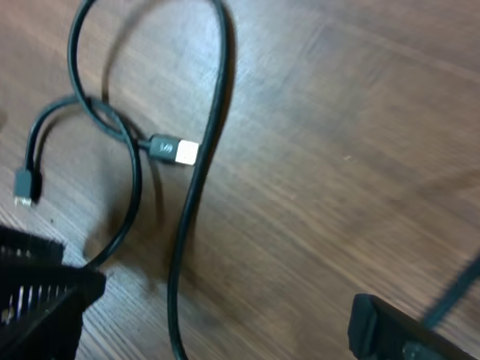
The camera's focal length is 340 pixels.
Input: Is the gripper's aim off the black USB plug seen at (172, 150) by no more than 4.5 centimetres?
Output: yes
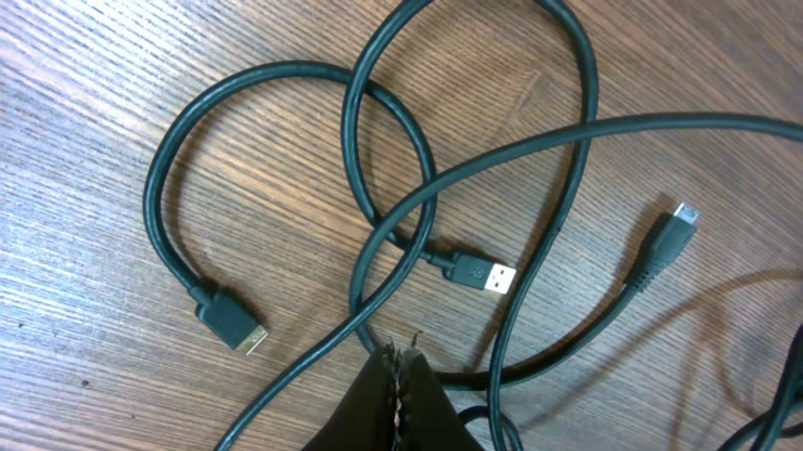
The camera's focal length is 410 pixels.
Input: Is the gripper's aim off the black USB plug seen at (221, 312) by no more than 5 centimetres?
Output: no
